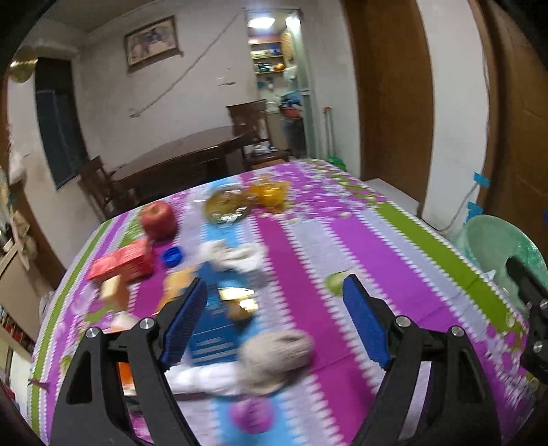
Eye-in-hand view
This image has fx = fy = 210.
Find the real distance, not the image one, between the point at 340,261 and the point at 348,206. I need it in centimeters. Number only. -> 14.5
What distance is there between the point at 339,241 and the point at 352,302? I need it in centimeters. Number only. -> 20.3
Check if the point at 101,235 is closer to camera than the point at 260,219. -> No
